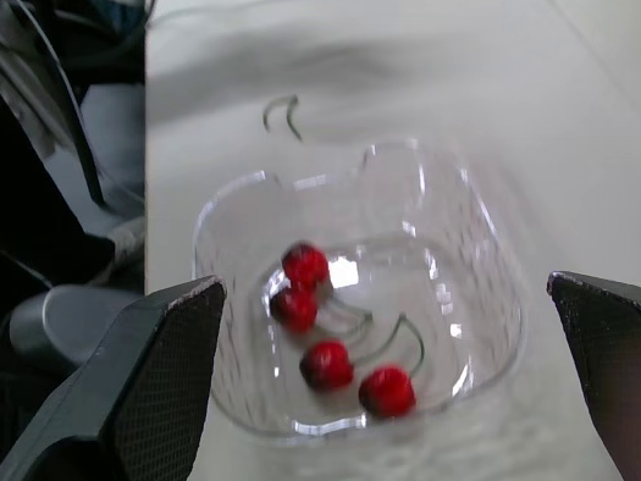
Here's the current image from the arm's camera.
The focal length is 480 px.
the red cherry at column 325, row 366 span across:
3 cm
